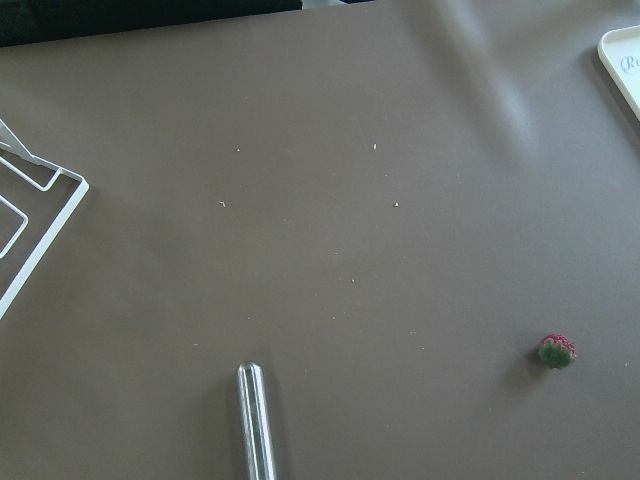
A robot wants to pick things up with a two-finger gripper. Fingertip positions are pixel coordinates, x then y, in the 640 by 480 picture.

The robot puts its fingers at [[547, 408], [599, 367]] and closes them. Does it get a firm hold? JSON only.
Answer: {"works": false, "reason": "misses"}

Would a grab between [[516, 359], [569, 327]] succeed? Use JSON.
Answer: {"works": true}

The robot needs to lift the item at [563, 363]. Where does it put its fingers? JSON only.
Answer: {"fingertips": [[539, 326], [559, 381]]}

